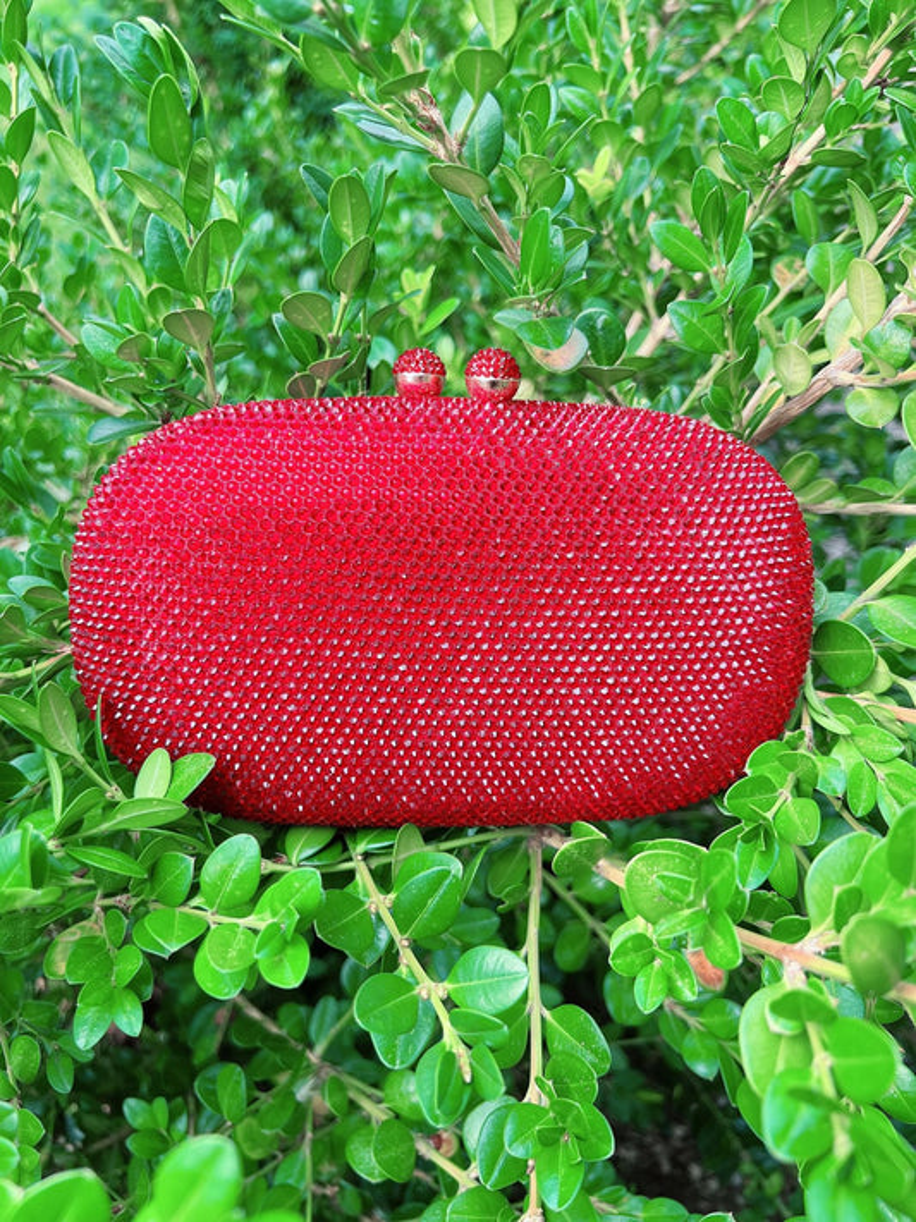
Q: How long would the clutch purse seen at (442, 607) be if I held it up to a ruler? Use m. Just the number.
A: 0.206
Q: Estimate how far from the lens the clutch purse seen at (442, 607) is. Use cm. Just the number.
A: 29.3
